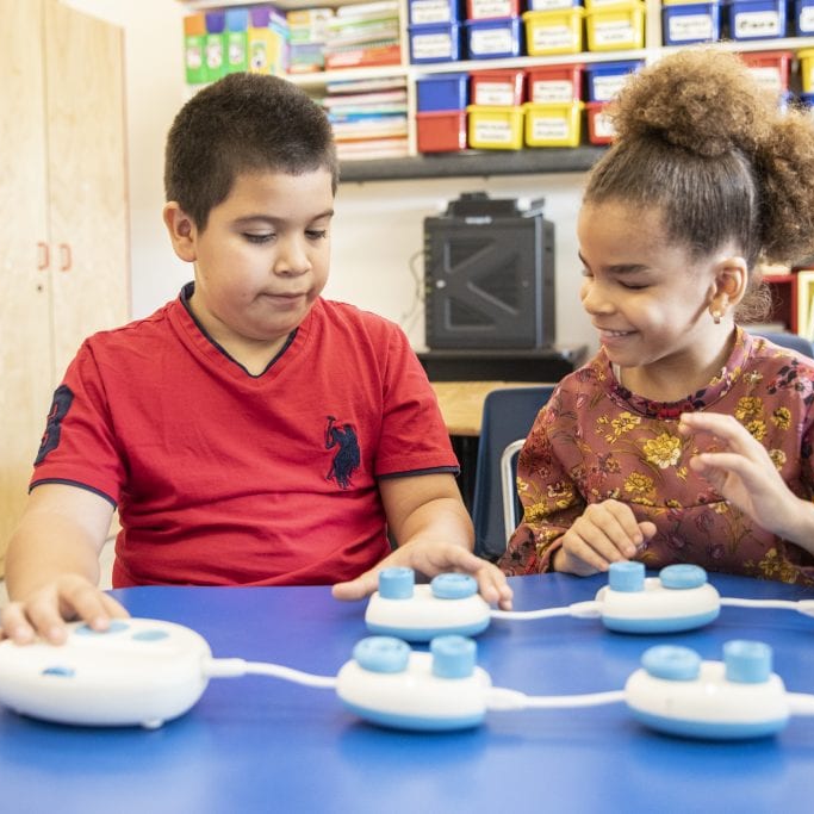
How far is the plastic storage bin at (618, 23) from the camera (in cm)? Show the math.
Edge pixels: (585, 26), (645, 26)
Actual span ≈ 22.3 cm
Span in the image = 645 - 585 = 60 px
Focal length ≈ 1150 px
Distance = focal length × actual span / span in the image = 1150 × 22.3 / 60 = 427.4 cm
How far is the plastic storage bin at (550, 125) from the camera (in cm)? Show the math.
Edge pixels: (524, 125), (581, 125)
Actual span ≈ 21.9 cm
Span in the image = 581 - 524 = 57 px
Distance = focal length × actual span / span in the image = 1150 × 21.9 / 57 = 441.8 cm
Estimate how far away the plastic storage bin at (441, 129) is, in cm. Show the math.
Edge pixels: (416, 131), (467, 131)
Actual span ≈ 19.8 cm
Span in the image = 467 - 416 = 51 px
Distance = focal length × actual span / span in the image = 1150 × 19.8 / 51 = 446.5 cm
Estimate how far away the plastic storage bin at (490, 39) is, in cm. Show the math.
Edge pixels: (465, 39), (523, 39)
Actual span ≈ 21.9 cm
Span in the image = 523 - 465 = 58 px
Distance = focal length × actual span / span in the image = 1150 × 21.9 / 58 = 434.2 cm
